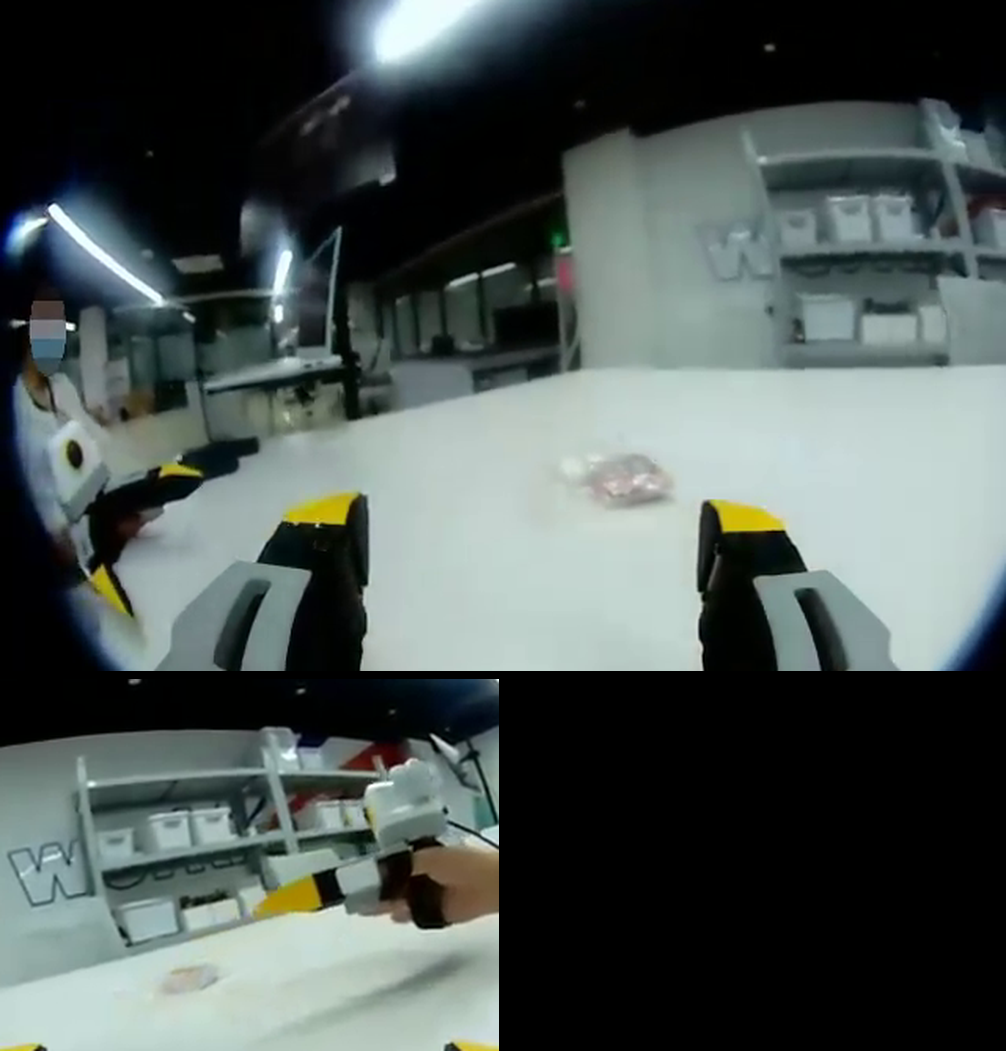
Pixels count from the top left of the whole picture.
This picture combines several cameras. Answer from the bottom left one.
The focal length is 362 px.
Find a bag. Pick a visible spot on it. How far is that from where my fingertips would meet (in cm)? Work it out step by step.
Where the fingertips would meet: pixel (236, 1031), depth ≈ 12.4 cm
Bag: pixel (189, 980), depth ≈ 48.5 cm
Forward = object depth − fingertip depth = 48.5 − 12.4 = 36.1 cm
Right of the fingertips ≈ -7.2 cm
Down from the fingertips ≈ 7.1 cm
Total distance = √(forward² + right² + down²) = √(36.1² + (-7.2)² + 7.1²) = 37.5 cm
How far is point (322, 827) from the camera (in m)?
3.569
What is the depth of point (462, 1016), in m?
0.186
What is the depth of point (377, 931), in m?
0.561
